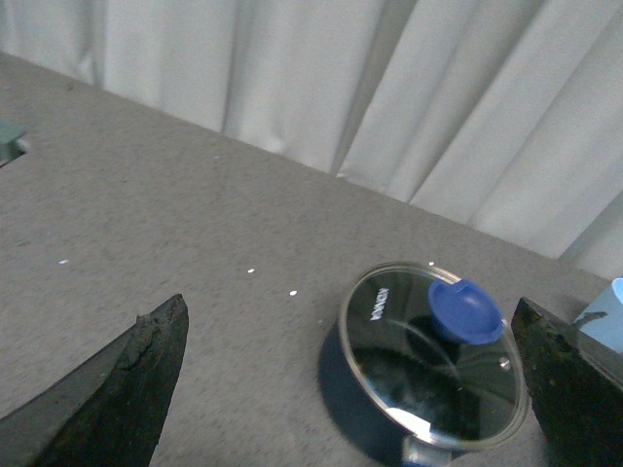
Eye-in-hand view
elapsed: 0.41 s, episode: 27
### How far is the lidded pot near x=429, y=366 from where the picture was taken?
30.9 cm

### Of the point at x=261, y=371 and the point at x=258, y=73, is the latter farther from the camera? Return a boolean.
true

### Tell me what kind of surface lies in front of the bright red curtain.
The curtain is white rather than red, and a grey-brown surface with pale flecks lies in front of it.

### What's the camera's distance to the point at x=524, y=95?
47.7 cm

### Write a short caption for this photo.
Gripper reaching toward a lidded pot

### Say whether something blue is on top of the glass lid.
Yes, there is.

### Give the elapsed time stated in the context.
The elapsed time is 0.41 s.

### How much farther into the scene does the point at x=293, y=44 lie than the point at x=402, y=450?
23.7 cm

